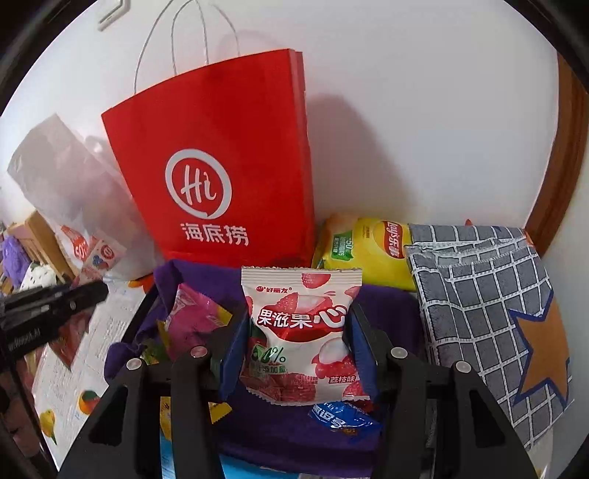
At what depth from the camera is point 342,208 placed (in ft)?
1.150

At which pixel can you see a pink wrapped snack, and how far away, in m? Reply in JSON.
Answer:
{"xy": [195, 313], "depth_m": 0.210}

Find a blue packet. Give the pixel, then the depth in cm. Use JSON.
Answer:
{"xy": [342, 416], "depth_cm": 15.1}

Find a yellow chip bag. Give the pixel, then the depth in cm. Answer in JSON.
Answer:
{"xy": [368, 250], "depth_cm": 28.3}

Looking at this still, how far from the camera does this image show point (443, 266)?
0.831 feet

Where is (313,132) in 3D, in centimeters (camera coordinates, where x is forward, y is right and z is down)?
(27.7, 1.9, -16.0)

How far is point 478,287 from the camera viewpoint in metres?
0.231

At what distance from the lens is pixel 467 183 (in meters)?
0.282

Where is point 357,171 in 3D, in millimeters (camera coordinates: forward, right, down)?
(306, 84, -115)

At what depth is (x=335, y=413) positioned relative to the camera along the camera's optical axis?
153mm

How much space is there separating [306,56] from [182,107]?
17.1 cm

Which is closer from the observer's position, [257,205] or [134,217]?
[257,205]

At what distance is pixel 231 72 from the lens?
0.126 m

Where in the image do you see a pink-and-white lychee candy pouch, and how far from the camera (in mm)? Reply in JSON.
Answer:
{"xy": [300, 331], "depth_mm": 99}

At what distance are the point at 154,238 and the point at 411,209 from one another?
40.1 centimetres

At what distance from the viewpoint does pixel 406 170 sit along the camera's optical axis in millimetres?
292

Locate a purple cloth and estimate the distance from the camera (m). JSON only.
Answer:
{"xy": [386, 306], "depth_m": 0.240}

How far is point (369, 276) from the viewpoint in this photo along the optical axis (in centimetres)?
27.0

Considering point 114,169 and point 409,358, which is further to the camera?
point 114,169

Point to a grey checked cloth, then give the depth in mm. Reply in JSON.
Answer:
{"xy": [478, 287], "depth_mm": 231}

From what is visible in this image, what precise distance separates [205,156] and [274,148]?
68 millimetres

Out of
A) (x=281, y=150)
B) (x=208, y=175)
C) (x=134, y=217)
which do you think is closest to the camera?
(x=281, y=150)

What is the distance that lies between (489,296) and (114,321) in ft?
1.826
